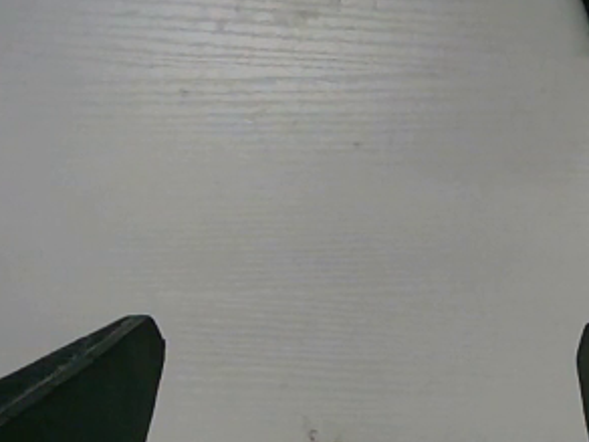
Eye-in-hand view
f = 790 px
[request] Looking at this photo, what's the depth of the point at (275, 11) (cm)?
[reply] Close to 34.0 cm.
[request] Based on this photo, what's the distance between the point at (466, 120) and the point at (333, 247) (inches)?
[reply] ~3.1 in
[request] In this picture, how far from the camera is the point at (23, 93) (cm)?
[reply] I'd say 34.7 cm.
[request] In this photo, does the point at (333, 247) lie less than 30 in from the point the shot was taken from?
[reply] Yep.
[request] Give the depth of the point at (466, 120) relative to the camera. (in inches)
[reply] About 13.1 in from the camera.
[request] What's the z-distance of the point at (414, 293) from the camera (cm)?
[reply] 33.1 cm or so.
